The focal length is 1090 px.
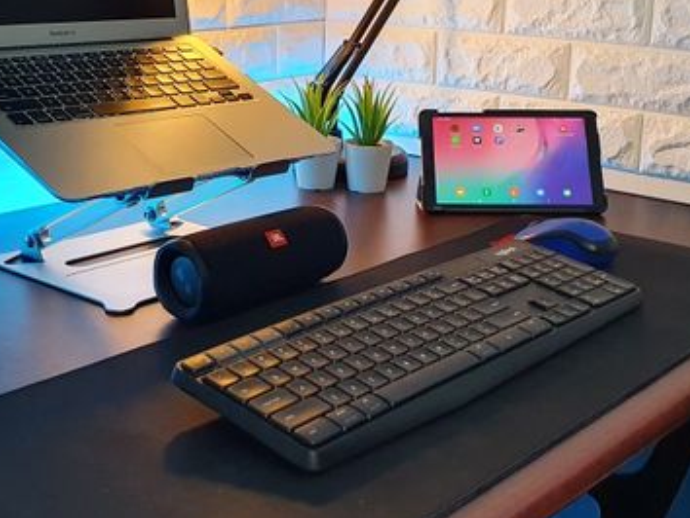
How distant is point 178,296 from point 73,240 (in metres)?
0.28

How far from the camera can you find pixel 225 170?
1169 millimetres

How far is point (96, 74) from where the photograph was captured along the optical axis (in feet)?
3.92

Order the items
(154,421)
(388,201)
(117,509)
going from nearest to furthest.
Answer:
(117,509), (154,421), (388,201)

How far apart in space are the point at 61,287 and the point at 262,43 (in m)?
0.80

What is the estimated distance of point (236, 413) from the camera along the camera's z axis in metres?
0.73

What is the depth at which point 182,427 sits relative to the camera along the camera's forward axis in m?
0.76

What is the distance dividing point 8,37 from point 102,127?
0.16 m

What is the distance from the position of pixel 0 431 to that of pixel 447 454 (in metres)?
0.31

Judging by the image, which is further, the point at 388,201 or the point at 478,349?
the point at 388,201

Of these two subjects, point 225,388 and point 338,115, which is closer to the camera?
point 225,388

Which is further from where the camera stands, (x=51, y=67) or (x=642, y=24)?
(x=642, y=24)

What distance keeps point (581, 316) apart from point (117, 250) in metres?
0.51

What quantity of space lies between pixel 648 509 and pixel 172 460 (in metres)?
0.65

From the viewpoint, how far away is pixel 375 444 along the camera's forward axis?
73 centimetres

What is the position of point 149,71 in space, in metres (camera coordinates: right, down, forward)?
(-0.23, -0.22, 1.25)

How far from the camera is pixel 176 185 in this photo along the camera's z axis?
113 cm

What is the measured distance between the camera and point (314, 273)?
1.04m

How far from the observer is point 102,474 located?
2.26ft

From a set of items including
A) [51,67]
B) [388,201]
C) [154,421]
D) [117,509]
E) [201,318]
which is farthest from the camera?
[388,201]

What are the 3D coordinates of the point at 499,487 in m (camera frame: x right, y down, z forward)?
(0.10, 0.15, 0.70)

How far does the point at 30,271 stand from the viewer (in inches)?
43.2

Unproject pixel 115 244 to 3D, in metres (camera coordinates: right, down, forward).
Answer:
(-0.25, -0.02, 1.19)
